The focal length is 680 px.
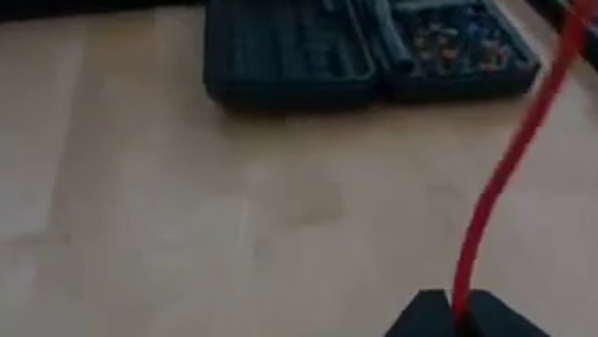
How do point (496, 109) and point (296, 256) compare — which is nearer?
point (296, 256)

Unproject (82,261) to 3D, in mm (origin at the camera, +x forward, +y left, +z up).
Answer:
(289, 87, -38)

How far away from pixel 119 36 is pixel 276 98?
14.8cm

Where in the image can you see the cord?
(463,290)

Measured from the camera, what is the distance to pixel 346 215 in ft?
0.984

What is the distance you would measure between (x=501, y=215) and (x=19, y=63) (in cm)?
30.2

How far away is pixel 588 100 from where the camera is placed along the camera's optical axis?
0.363m

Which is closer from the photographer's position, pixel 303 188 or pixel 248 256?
pixel 248 256

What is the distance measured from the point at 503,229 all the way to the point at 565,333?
0.060 meters

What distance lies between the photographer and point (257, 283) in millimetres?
270

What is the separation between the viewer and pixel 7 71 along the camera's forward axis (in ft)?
1.397

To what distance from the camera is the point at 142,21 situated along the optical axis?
0.473 metres

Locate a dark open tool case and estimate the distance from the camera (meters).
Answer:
(353, 32), 0.407 meters

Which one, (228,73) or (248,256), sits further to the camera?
(228,73)

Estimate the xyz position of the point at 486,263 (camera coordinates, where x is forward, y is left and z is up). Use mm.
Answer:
(270, -77, -39)

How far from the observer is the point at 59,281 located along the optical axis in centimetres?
28.0

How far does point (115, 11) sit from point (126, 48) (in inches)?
2.33

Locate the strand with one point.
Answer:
(557, 75)

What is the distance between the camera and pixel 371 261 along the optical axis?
27.6cm

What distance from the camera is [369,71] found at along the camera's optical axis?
0.363 meters
